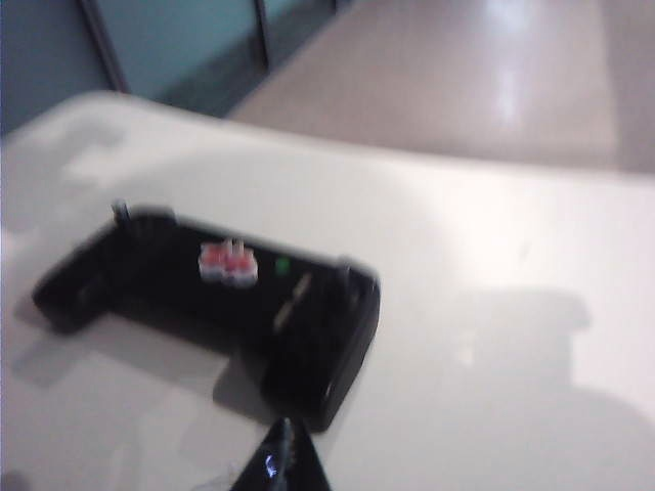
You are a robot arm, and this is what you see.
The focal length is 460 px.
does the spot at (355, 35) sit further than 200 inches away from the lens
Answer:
No
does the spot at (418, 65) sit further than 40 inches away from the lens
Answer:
Yes
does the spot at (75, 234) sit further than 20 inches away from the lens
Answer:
No
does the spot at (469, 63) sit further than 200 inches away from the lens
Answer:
No
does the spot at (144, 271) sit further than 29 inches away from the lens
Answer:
No
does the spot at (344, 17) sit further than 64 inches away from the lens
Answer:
Yes
